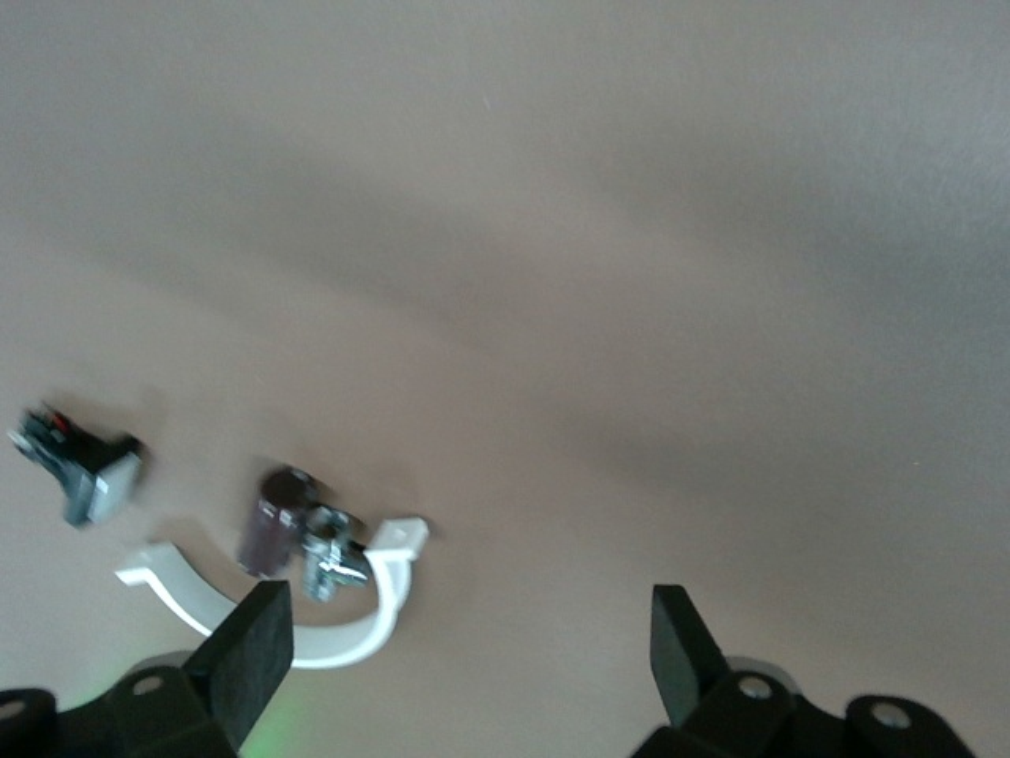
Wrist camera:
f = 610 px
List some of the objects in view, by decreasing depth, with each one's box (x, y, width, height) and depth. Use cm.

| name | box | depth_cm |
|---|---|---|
| shiny metal fitting | [301, 505, 70, 97] | 33.3 |
| black and silver connector | [8, 406, 134, 121] | 31.6 |
| dark brown cylinder | [238, 467, 81, 111] | 31.6 |
| white curved plastic part | [115, 518, 313, 152] | 31.5 |

